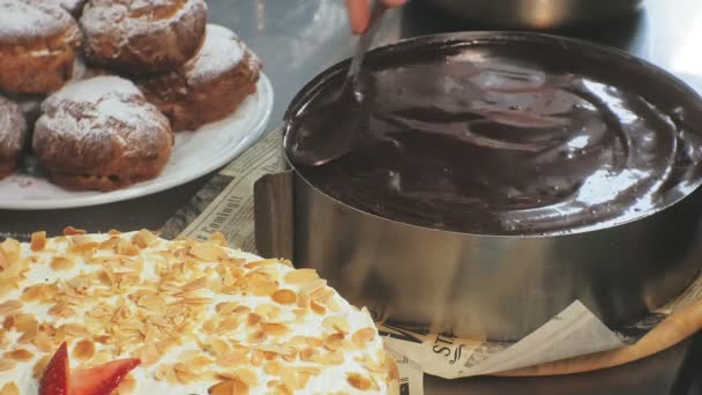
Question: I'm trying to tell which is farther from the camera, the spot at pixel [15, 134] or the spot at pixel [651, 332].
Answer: The spot at pixel [15, 134].

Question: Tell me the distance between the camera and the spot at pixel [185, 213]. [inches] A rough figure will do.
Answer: 32 inches.

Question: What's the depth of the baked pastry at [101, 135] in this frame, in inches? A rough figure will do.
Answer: 32 inches.

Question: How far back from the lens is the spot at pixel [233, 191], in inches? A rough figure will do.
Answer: 33 inches.

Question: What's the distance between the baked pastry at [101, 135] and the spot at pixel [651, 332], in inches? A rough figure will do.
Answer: 13 inches.

